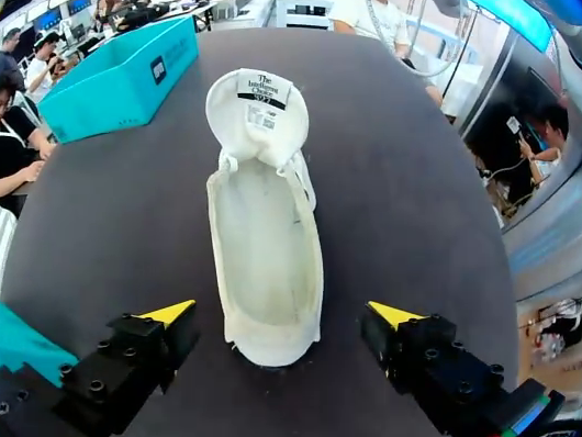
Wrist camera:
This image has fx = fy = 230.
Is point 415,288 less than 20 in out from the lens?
yes
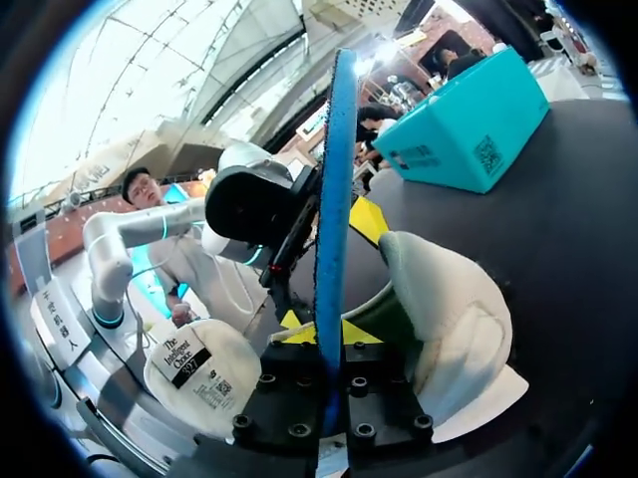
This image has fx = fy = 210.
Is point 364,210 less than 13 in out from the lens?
yes
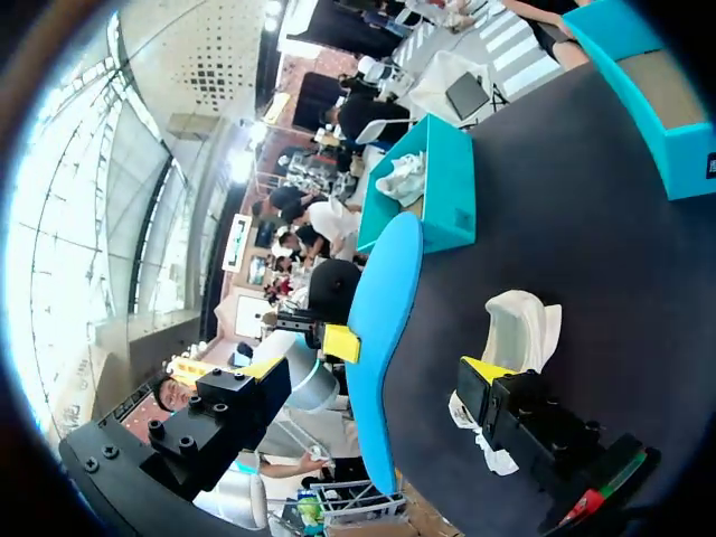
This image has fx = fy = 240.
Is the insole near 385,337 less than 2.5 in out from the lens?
no
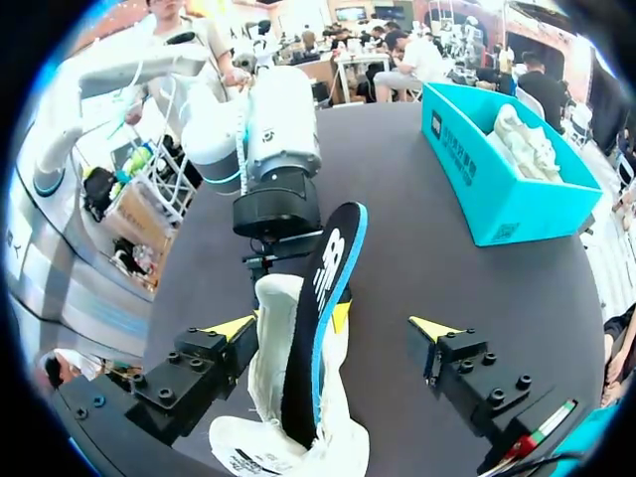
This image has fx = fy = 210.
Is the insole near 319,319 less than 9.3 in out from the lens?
yes
